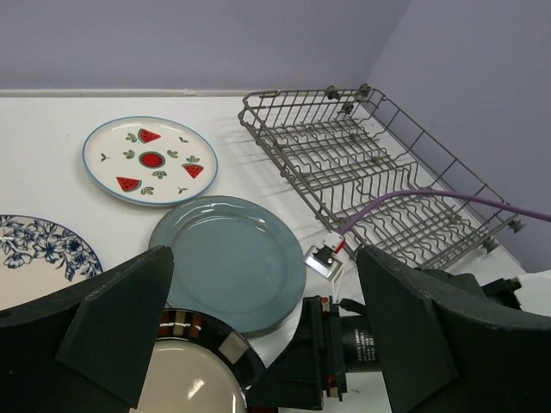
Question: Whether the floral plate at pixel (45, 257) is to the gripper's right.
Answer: No

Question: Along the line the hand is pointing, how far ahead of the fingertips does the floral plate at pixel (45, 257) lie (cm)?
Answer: Approximately 12.3 cm

